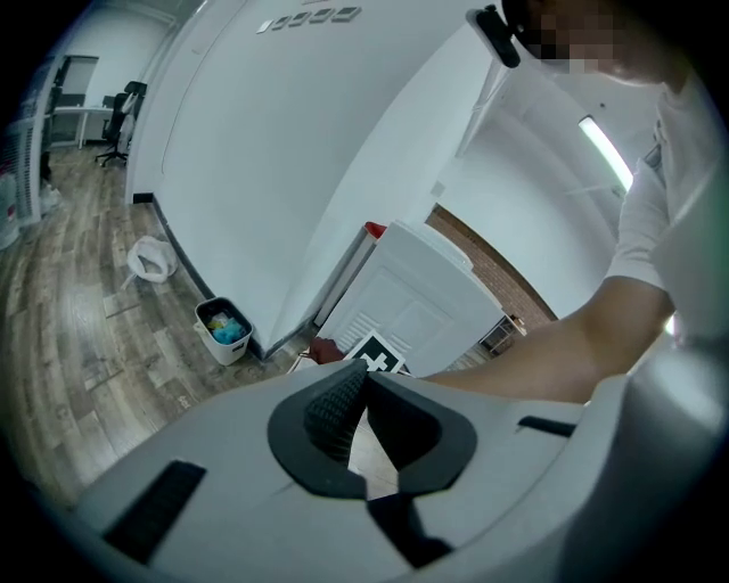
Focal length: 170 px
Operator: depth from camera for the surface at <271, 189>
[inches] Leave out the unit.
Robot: 18.2
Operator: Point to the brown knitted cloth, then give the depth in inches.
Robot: not in frame
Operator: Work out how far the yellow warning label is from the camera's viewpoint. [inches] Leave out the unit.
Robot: yellow warning label not found
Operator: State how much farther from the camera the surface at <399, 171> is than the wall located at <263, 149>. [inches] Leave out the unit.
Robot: 10.1
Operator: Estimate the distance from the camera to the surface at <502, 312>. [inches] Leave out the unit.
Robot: 10.5
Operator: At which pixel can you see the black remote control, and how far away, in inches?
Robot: no black remote control visible
